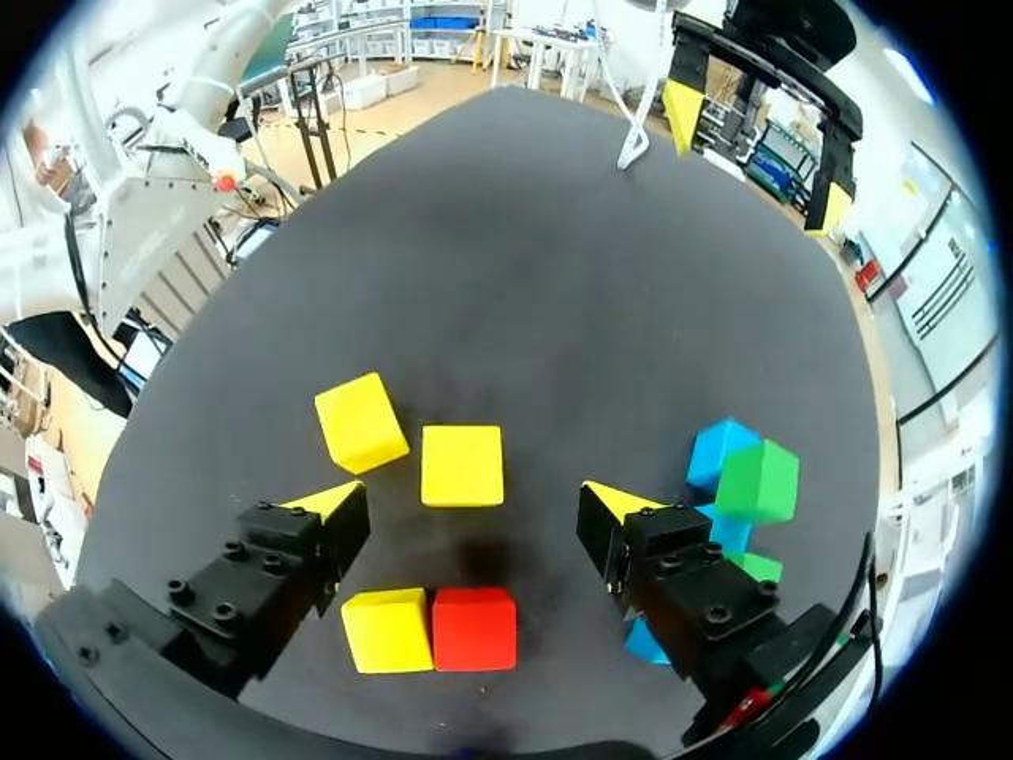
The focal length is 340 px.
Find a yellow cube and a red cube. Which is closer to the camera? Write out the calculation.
Yellow cube: at (462, 466), depth ≈ 11.8 cm
Red cube: at (475, 629), depth ≈ 9.0 cm
Comparison: 9.0 < 11.8
Answer: red cube
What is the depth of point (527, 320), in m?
0.184
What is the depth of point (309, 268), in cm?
19.5
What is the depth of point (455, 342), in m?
0.174
